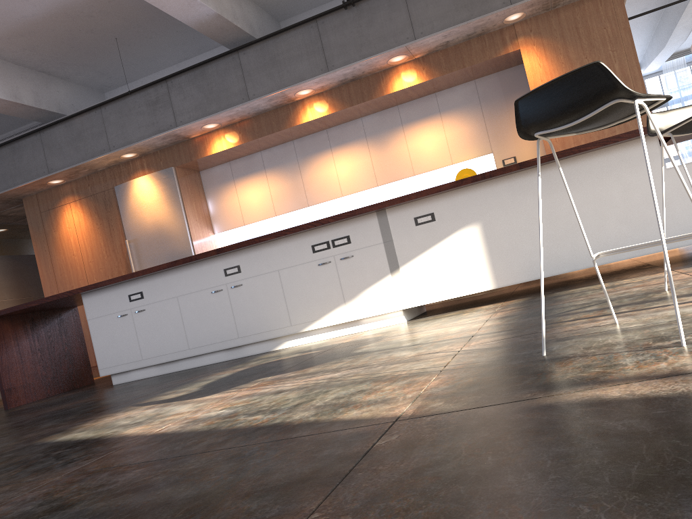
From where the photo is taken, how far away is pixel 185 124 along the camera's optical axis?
280 inches

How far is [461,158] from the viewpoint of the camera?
7.18 metres

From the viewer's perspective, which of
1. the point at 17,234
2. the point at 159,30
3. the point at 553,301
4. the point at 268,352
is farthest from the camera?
the point at 17,234

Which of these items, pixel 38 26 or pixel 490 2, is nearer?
pixel 490 2

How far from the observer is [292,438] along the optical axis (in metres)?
1.60

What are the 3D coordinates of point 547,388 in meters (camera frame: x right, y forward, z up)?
(0.43, 1.48, -0.29)

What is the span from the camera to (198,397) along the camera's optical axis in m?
3.07

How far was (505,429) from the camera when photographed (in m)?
1.22

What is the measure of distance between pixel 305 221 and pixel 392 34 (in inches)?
110

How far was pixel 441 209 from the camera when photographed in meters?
4.61

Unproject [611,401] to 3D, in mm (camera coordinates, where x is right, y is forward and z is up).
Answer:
(498, 1243, -267)

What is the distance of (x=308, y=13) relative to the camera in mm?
7680

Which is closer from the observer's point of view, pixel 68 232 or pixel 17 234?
pixel 68 232

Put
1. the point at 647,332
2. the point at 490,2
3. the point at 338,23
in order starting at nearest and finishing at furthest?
the point at 647,332 → the point at 490,2 → the point at 338,23

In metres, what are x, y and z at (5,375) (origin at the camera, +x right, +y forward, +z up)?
(-3.62, 5.92, -1.02)

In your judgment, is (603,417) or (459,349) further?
(459,349)

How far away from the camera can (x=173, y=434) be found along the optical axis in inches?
83.1

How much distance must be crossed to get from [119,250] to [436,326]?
576 centimetres

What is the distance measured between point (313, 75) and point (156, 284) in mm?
2875

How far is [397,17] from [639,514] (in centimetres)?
629

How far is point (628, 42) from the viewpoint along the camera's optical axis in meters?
6.06

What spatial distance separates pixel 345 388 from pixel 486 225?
103 inches

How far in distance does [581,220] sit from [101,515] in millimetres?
3775
